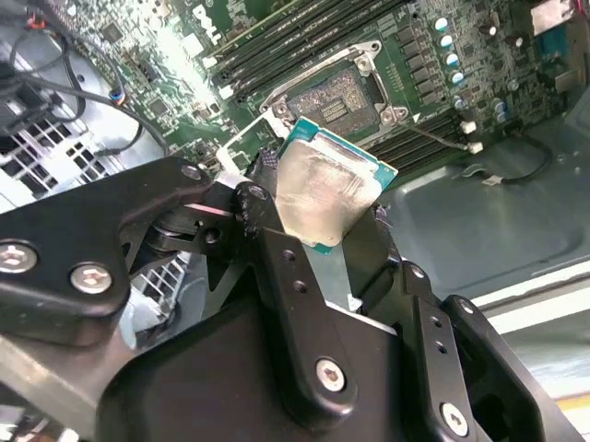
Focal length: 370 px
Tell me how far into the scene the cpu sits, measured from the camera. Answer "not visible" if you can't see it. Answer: Looks like 14.5 cm.
